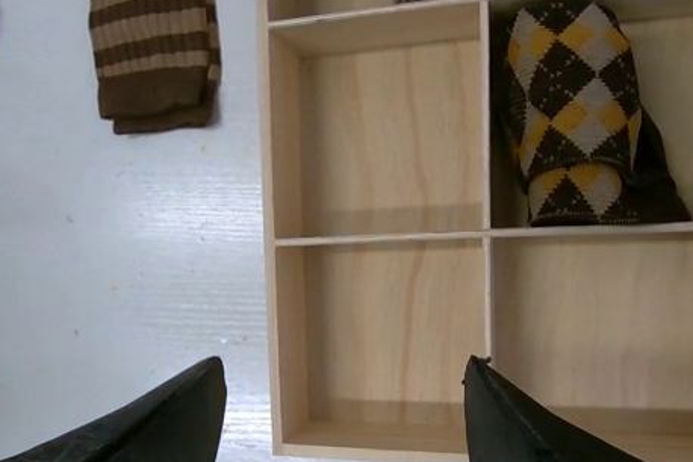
Q: Someone directly behind the camera, looking where it looks, wants to face the wooden tray at pixel (681, 338). Should they turn right or left?
A. right
B. left
A: A
Q: What sign is the wooden tray at pixel (681, 338)'s horizontal offset from centre if leftward counts as positive, negative or positive?
A. positive
B. negative
A: B
